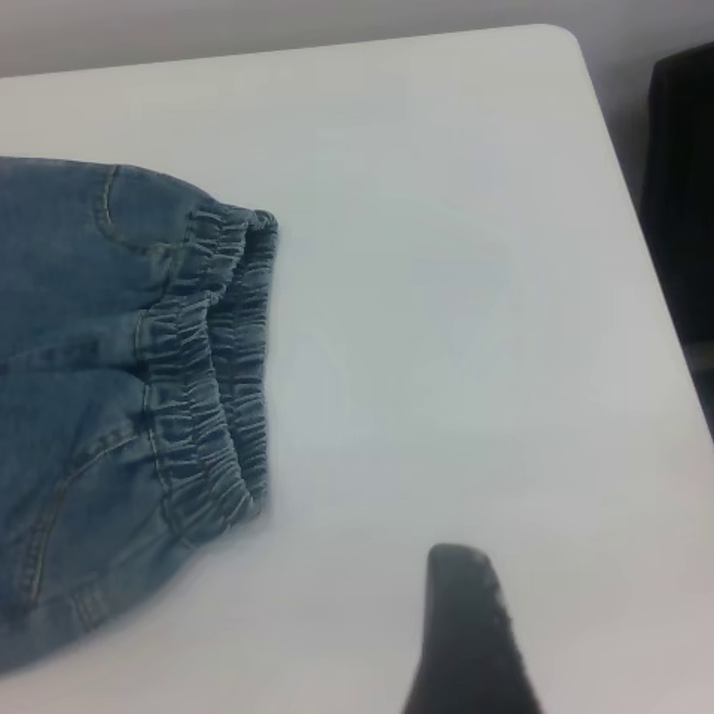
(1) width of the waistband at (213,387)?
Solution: 6.5 cm
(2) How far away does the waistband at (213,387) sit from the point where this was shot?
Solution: 49.1 cm
